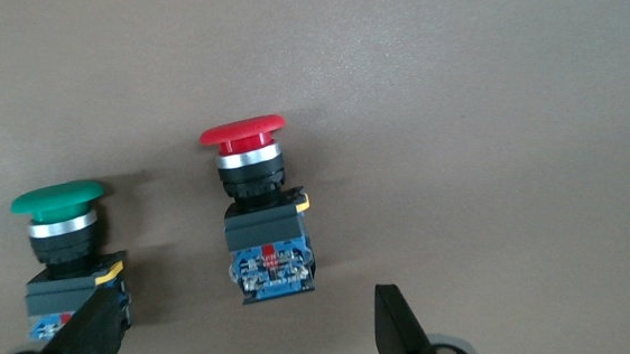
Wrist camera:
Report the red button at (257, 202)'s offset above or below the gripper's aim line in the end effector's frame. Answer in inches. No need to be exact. 1 inch up
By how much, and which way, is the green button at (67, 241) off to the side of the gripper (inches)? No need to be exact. 3 inches left
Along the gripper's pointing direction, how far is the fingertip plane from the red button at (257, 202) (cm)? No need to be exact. ~4 centimeters
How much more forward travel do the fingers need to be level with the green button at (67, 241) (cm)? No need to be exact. ~3 centimeters
